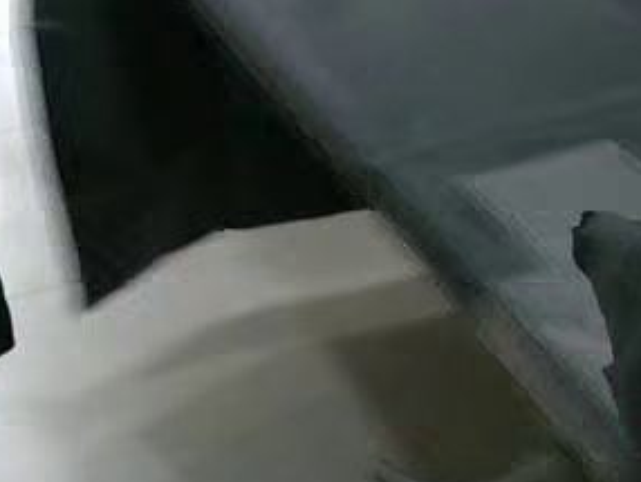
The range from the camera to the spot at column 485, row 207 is 10.8 in.
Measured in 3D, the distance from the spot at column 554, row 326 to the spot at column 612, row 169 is 2.7 in.
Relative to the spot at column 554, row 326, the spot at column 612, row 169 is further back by 1.8 in.
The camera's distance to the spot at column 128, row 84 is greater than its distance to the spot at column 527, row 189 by 22.0 in.
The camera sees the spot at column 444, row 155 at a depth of 11.7 in.
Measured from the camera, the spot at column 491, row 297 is 10.2 in away.
